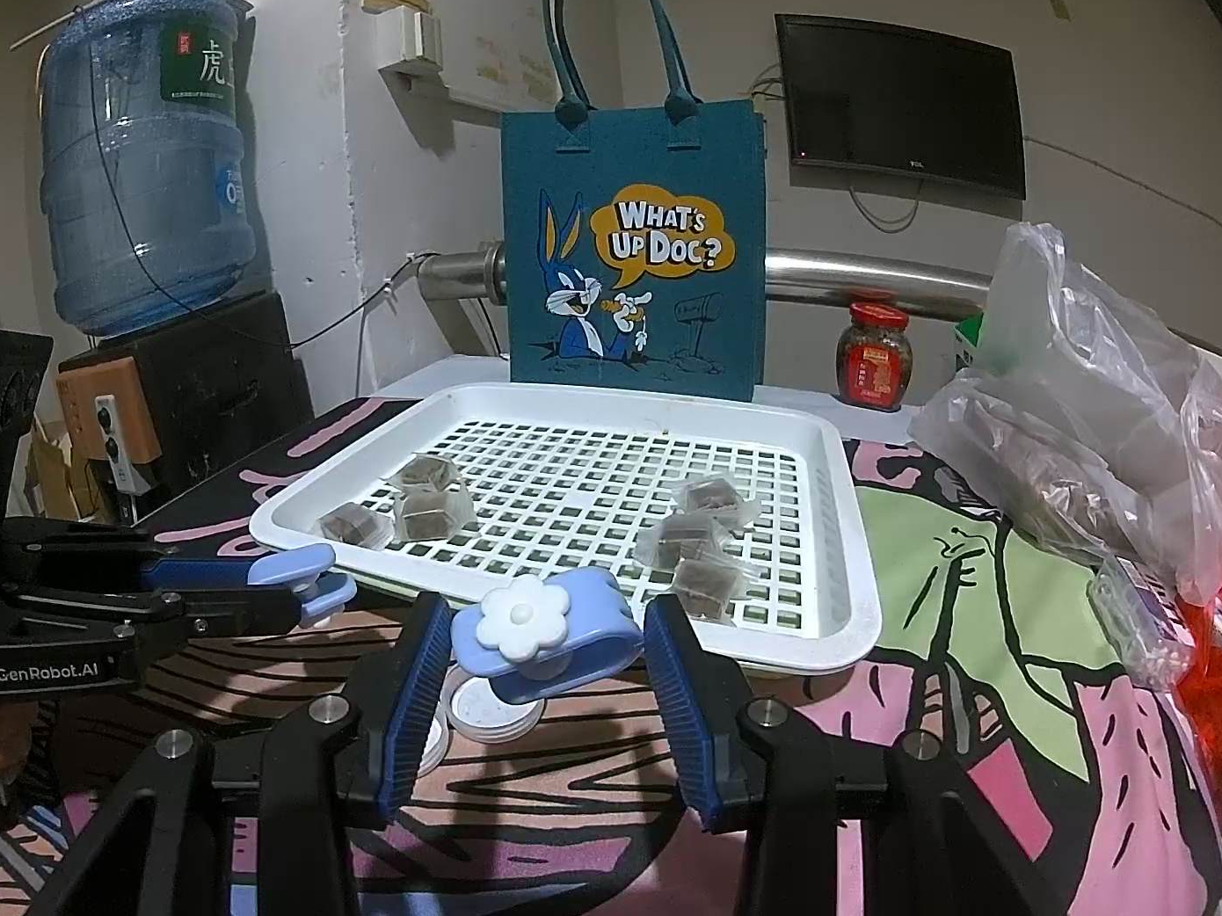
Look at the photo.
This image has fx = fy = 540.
Is pulling the flower-topped blue clip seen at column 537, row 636 to the left in the photo a way to move it away from the red-lidded jar?
[a] yes
[b] no
-> [a] yes
Suppose a caption reads 'the flower-topped blue clip appears on the right side of the red-lidded jar'. Is the caption in error?
[a] no
[b] yes
-> [b] yes
If this were one lens of a stereo pair, which would show the larger disparity between left and right images: the red-lidded jar or the flower-topped blue clip?
[a] the red-lidded jar
[b] the flower-topped blue clip
-> [b] the flower-topped blue clip
Which would take more copies to span the length of a table: the flower-topped blue clip or the red-lidded jar?
[a] the flower-topped blue clip
[b] the red-lidded jar
-> [a] the flower-topped blue clip
When painting this scene from back to front, would the flower-topped blue clip be painted after the red-lidded jar?
[a] yes
[b] no
-> [a] yes
With y growing downward, would a filter keeping objects whose y is greater than the y of the flower-topped blue clip keep the red-lidded jar?
[a] yes
[b] no
-> [b] no
